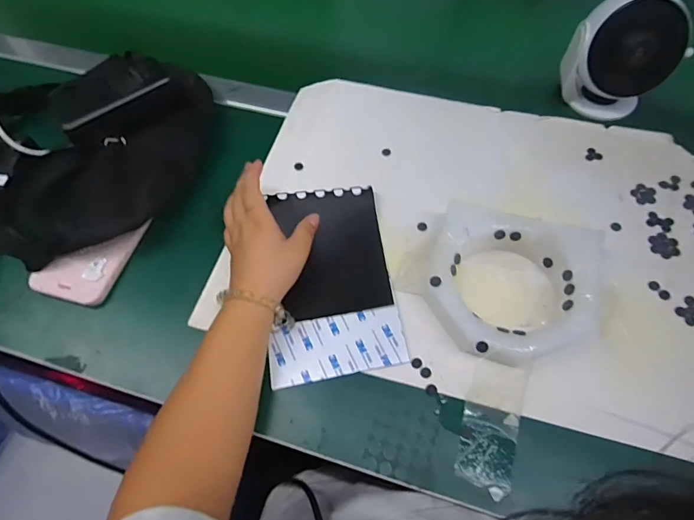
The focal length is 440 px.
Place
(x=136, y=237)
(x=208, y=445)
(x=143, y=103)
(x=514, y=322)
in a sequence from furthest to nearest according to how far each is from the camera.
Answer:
(x=143, y=103) > (x=136, y=237) > (x=514, y=322) > (x=208, y=445)

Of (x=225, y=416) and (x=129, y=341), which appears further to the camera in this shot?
(x=129, y=341)

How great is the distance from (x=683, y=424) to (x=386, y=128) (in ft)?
1.33

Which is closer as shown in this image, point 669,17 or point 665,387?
point 665,387

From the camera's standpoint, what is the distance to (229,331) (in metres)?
0.36

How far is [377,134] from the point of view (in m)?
0.51

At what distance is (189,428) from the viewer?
1.091 ft

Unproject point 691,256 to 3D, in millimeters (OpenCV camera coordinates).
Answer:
(342, -3, 420)

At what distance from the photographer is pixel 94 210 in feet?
1.51

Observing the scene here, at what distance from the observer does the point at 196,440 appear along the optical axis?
333 mm

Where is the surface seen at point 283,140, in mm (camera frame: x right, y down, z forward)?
(-75, -142, 520)

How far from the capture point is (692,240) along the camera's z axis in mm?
430

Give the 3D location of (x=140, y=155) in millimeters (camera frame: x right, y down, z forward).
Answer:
(-227, -115, 489)

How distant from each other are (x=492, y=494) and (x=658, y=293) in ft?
0.81

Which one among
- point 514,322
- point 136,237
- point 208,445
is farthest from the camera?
point 136,237

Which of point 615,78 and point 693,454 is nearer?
point 693,454

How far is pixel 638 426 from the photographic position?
0.35 m

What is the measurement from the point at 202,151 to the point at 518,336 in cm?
39.8

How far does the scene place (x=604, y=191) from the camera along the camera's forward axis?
18.35 inches

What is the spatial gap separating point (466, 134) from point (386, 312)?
251 millimetres

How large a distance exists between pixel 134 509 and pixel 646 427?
0.40 m

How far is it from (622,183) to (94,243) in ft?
1.84

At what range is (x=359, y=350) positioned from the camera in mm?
395
